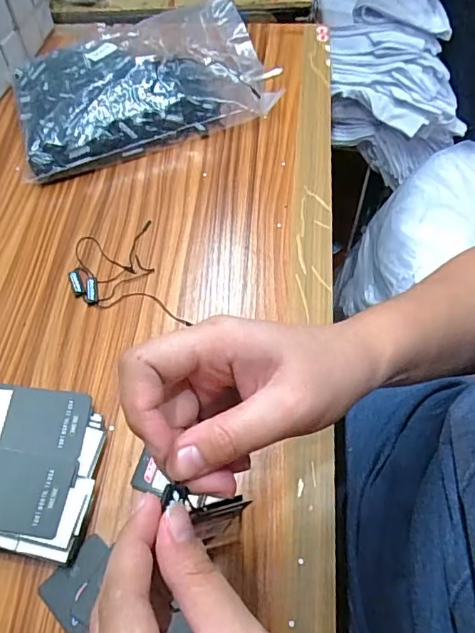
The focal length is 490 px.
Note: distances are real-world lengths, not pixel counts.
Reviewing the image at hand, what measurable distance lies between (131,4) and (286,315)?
52.6 centimetres

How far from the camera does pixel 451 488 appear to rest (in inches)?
11.90

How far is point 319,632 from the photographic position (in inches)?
11.74

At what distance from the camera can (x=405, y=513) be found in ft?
1.276

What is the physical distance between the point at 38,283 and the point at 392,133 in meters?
0.940

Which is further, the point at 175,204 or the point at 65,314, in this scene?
the point at 175,204

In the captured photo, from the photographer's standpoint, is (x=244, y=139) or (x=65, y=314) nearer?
(x=65, y=314)

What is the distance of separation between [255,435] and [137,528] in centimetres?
5.5

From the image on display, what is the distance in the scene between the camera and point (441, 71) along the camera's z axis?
100.0 centimetres

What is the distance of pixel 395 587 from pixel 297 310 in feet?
0.726

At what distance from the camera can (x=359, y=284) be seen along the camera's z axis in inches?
45.41

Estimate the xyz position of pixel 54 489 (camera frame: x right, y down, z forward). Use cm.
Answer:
(-12.3, 11.6, 32.7)

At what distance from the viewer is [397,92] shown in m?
1.031

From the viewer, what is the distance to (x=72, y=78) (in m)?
0.511

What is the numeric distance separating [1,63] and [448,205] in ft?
2.640

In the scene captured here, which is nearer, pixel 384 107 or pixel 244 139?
pixel 244 139

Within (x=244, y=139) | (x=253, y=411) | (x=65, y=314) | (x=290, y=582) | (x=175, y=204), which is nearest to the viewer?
(x=253, y=411)

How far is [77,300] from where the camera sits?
1.421ft

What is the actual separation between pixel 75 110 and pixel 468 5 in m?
0.816

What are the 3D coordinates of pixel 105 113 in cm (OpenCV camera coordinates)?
(-13.4, -20.5, 49.9)

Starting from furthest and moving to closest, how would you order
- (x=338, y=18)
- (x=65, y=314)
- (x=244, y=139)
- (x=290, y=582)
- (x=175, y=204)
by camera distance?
1. (x=338, y=18)
2. (x=244, y=139)
3. (x=175, y=204)
4. (x=65, y=314)
5. (x=290, y=582)

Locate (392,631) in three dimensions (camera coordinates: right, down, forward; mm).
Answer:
(110, 224, 349)

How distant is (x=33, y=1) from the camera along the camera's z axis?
60.1 cm
